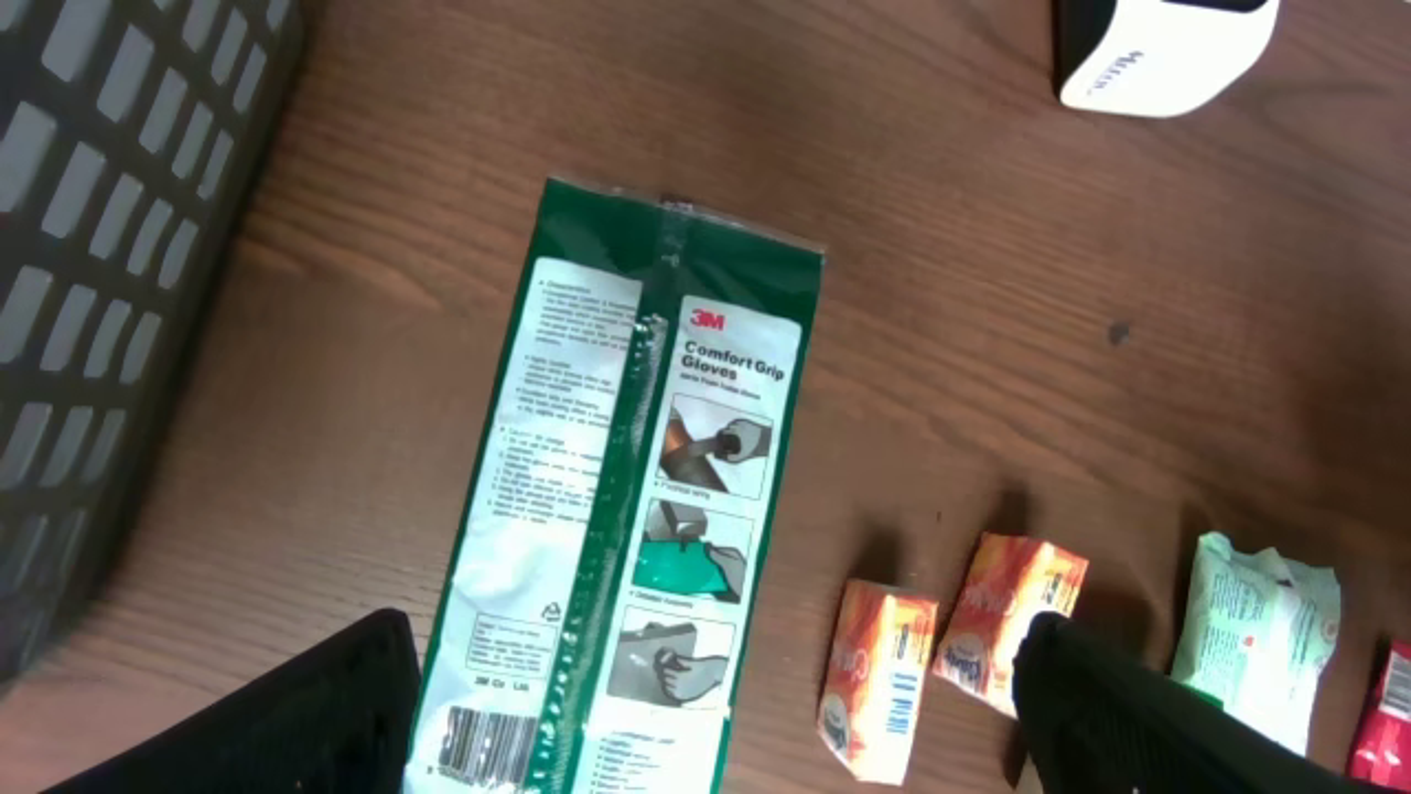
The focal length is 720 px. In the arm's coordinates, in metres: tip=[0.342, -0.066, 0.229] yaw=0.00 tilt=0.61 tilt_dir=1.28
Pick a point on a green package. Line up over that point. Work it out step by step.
Green package: pixel (585, 653)
Where the gripper would land: (602, 538)
Error right in the picture ≈ -0.006 m
Error up in the picture ≈ -0.049 m
Picture right, in the arm's axes = (cos(yaw), sin(yaw)) = (cos(0.00), sin(0.00)) = (1.000, 0.000)
Picture up, in the arm's axes = (-sin(yaw), cos(yaw)) = (0.000, 1.000)
Move = error right × picture right + error up × picture up = -0.006 × (1.000, 0.000) + (-0.049) × (0.000, 1.000) = (-0.006, -0.049) m
New position = tip + move = (0.342, -0.066) + (-0.006, -0.049) = (0.336, -0.115) m
Distance to move = √((-0.006)² + (-0.049)²) = 0.049 m
Lined up to begin with (within 0.02 m)? 0.049 ≥ 0.02, so no
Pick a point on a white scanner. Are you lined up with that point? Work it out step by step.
White scanner: pixel (1154, 54)
Where the gripper would land: (602, 538)
Error right in the picture ≈ 0.261 m
Error up in the picture ≈ 0.240 m
Picture right, in the arm's axes = (cos(yaw), sin(yaw)) = (cos(0.00), sin(0.00)) = (1.000, 0.000)
Picture up, in the arm's axes = (-sin(yaw), cos(yaw)) = (0.000, 1.000)
Move = error right × picture right + error up × picture up = 0.261 × (1.000, 0.000) + 0.240 × (0.000, 1.000) = (0.261, 0.240) m
New position = tip + move = (0.342, -0.066) + (0.261, 0.240) = (0.603, 0.174) m
Distance to move = √(0.261² + 0.240²) = 0.355 m
Lined up (within 0.02 m)? 0.355 ≥ 0.02, so no
